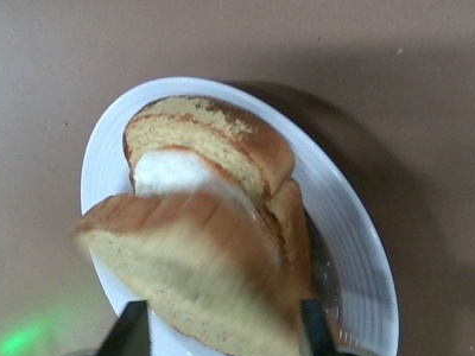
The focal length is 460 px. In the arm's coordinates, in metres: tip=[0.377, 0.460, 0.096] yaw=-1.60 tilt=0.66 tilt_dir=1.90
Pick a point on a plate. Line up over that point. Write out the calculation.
Plate: at (353, 247)
Going straight down, the gripper lands at: (309, 246)
Gap right in the image ≈ 0.019 m
Gap up in the image ≈ 0.004 m
Image right, in the arm's axes = (cos(yaw), sin(yaw)) = (cos(-1.60), sin(-1.60)) = (-0.029, -1.000)
Image up, in the arm's axes = (-sin(yaw), cos(yaw)) = (1.000, -0.029)
Move = gap right · image right + gap up · image up = 0.019 · (-0.029, -1.000) + 0.004 · (1.000, -0.029) = (0.003, -0.019) m
Goal = tip + move = (0.377, 0.460) + (0.003, -0.019) = (0.380, 0.441) m
Length of the move = √(0.003² + (-0.019)²) = 0.019 m
Lined up before moving (within 0.02 m)? 0.019 < 0.02, so yes
